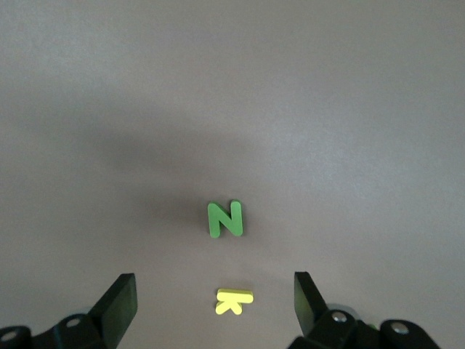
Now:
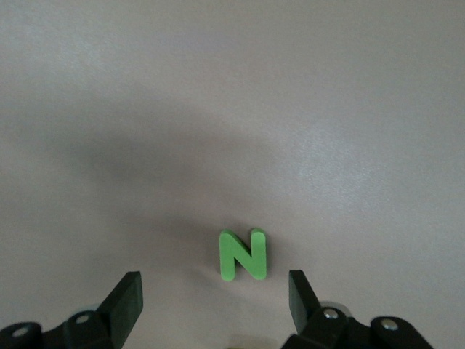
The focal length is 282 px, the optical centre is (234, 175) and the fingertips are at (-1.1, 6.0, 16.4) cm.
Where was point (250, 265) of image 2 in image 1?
[230, 225]
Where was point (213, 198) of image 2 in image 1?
[202, 178]
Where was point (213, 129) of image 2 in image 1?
[200, 128]
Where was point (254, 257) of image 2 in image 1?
[233, 219]
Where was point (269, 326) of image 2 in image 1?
[248, 271]
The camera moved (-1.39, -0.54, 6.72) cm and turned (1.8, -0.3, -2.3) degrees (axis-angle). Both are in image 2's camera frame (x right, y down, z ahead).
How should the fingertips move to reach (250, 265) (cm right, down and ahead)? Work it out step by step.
Match in image 1: (230, 225)
Lens distortion: small
With the camera's turn undone = (230, 225) rotated by (-1.8, 0.3, 2.3) degrees = (229, 234)
Disparity in y = 234 - 265 = -31 px
Pixels from centre = 234 - 175 = 59 px
Depth = (focal length * move down - pixels from centre * move ahead) / disparity = (282 * (-0.54) - 59 * 6.72) / (-31) = (-152.28 - 396.48) / (-31) = -548.76 / (-31) = 17.7 cm
Right of the camera = (x - centre x) * depth / focal length = (250 - 234) * 17.7 / 282 = 1.0 cm
Down from the camera = (y - centre y) * depth / focal length = (265 - 175) * 17.7 / 282 = 5.6 cm
Offset = (right, down, depth) - fingertips = (1.0, 5.6, 17.7) - (-1.1, 6.0, 16.4) = (2.1, -0.4, 1.3) cm
Between the fingers? maybe
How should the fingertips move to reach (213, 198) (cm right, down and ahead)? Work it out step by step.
Match in image 1: (202, 178)
Lens distortion: small
With the camera's turn undone = (202, 178) rotated by (-1.8, 0.3, 2.3) degrees = (203, 186)
Disparity in y = 186 - 198 = -12 px
Pixels from centre = 186 - 175 = 11 px
Depth = (focal length * move down - pixels from centre * move ahead) / disparity = (282 * (-0.54) - 11 * 6.72) / (-12) = (-152.28 - 73.92) / (-12) = -226.2 / (-12) = 18.8 cm
Right of the camera = (x - centre x) * depth / focal length = (213 - 234) * 18.8 / 282 = -1.4 cm
Down from the camera = (y - centre y) * depth / focal length = (198 - 175) * 18.8 / 282 = 1.5 cm
Offset = (right, down, depth) - fingertips = (-1.4, 1.5, 18.8) - (-1.1, 6.0, 16.4) = (-0.3, -4.5, 2.4) cm
Between the fingers? no
